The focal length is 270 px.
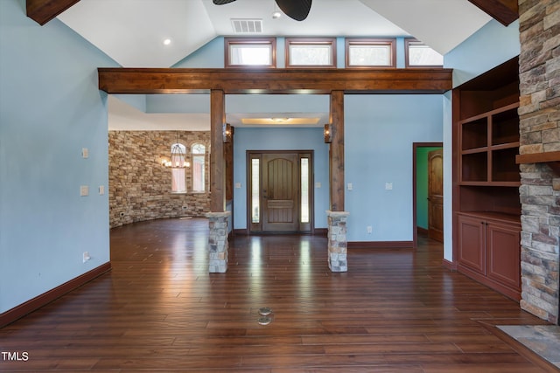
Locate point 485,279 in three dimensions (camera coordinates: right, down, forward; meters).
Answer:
(2.46, 1.11, 3.25)

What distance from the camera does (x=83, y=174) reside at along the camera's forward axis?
3494mm

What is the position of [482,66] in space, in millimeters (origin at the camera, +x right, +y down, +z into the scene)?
(2403, -1422, 3219)

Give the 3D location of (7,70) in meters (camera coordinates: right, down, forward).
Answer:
(-2.49, -1.06, 2.47)

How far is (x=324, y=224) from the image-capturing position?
654cm

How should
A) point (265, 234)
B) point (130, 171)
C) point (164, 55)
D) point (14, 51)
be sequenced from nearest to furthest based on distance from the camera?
point (14, 51) < point (164, 55) < point (265, 234) < point (130, 171)

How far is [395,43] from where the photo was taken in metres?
5.23

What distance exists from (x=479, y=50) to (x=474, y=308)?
9.68 feet

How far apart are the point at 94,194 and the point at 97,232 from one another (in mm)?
536

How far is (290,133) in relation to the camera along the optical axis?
21.4ft

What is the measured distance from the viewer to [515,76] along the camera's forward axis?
3.33 m

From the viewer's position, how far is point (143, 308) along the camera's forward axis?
2734mm

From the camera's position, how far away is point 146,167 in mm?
9109

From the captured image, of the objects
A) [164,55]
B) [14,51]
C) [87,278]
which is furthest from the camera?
[164,55]

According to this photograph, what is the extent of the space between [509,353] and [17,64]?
484 cm

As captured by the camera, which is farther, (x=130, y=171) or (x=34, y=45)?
(x=130, y=171)

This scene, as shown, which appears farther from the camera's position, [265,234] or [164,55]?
[265,234]

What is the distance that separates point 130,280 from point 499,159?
17.0 feet

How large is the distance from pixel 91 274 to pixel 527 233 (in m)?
4.99

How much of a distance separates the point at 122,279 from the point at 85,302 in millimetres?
670

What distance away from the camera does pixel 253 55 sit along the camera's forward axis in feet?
17.6

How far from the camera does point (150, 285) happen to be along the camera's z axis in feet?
11.0
